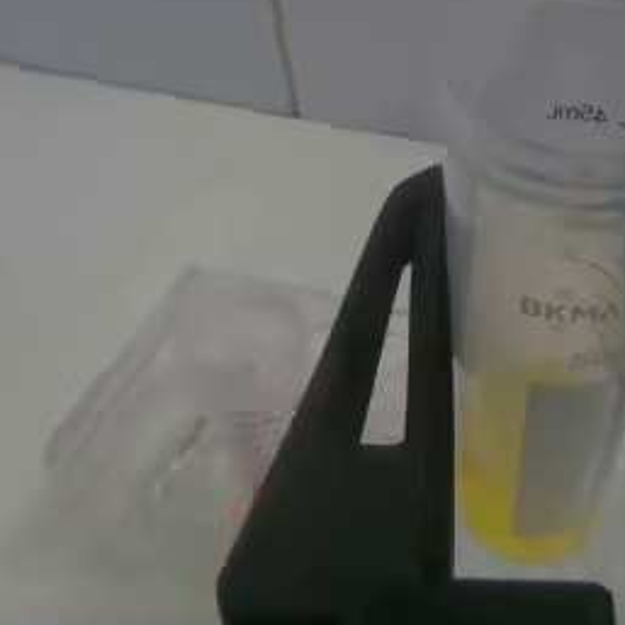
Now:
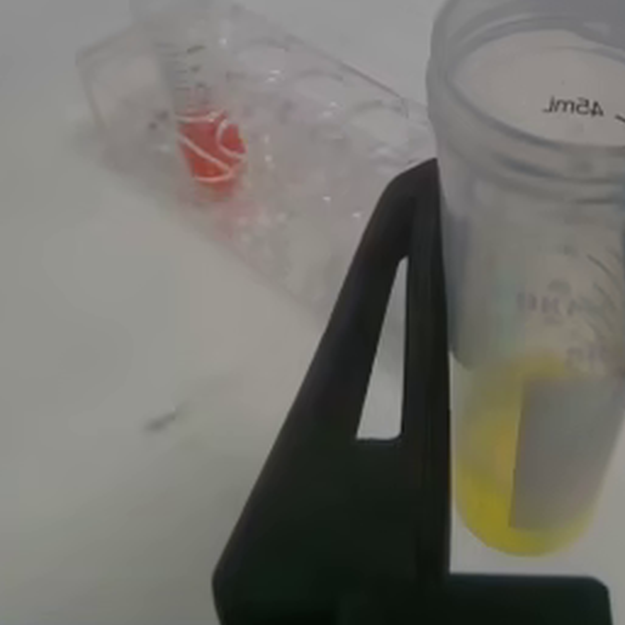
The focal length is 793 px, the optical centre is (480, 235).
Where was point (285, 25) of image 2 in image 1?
[247, 254]
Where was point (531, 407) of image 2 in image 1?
moved
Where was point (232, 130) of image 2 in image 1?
hidden
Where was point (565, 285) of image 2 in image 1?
moved
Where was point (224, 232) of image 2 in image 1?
hidden
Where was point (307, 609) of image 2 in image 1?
on the gripper
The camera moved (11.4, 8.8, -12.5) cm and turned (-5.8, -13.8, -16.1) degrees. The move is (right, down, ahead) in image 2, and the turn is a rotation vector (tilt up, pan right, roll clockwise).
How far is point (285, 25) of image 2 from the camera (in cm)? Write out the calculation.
In image 1: (247, 254)
Lens distortion: small
With the camera's turn undone = (247, 254) rotated by (5.8, 13.8, 16.1) degrees = (456, 138)
Parallax in x = 456 - 285 = 171 px
Pixels from centre = 456 - 480 = -24 px
Depth = (focal length * move right - pixels from centre * move ahead) / parallax = (793 * 11.4 - (-24) * (-12.5)) / 171 = (9040.2 - 300) / 171 = 8740.2 / 171 = 51.1 cm
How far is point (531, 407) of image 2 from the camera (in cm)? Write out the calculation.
In image 1: it moved, so can't triangulate
Estimated depth ~ 11.3 cm
